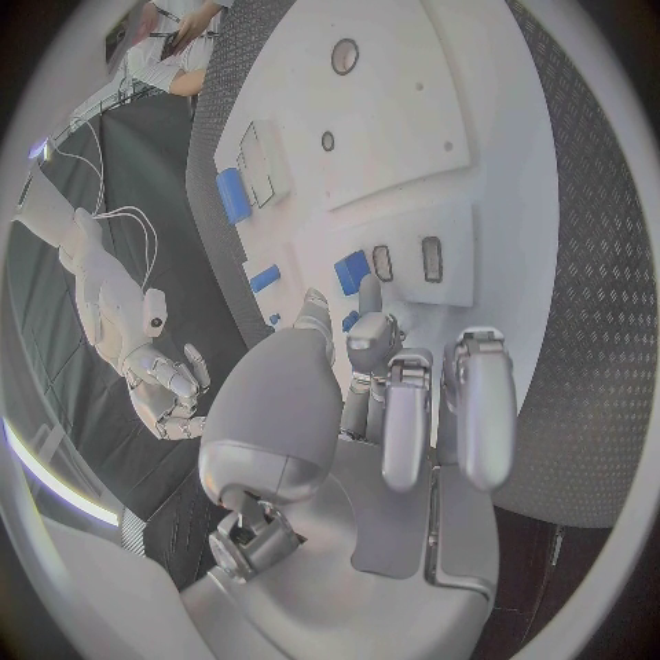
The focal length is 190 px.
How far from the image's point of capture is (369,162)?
0.099 meters

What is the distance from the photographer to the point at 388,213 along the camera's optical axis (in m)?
0.113

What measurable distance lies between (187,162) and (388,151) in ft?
1.824

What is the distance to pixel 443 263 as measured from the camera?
0.100 metres

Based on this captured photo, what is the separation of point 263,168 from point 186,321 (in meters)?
1.064

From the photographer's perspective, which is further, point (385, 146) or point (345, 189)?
point (345, 189)

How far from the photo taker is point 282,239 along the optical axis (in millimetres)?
208

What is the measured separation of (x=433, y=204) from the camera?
9.0 cm

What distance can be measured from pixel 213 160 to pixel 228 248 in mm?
156

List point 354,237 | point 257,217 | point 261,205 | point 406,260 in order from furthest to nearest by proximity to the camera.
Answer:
1. point 257,217
2. point 261,205
3. point 354,237
4. point 406,260

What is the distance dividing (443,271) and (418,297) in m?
0.025

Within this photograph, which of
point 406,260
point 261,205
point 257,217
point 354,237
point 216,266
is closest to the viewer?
point 406,260

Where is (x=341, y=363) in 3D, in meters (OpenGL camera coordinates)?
(0.011, -0.034, -0.249)

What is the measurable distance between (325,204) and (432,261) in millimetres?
90

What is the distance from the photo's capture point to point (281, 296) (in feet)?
0.834

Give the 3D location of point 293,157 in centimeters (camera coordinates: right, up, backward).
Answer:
(-3.6, 12.8, -13.9)

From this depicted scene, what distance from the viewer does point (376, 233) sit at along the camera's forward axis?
0.124m

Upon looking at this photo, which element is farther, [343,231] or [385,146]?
[343,231]

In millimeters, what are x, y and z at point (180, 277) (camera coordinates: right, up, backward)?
(-856, 247, -821)

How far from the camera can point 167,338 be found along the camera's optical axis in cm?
78.6

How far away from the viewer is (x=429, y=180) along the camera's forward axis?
87 millimetres

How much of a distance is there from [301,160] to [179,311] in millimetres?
1093

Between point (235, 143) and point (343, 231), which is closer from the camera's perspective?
point (343, 231)
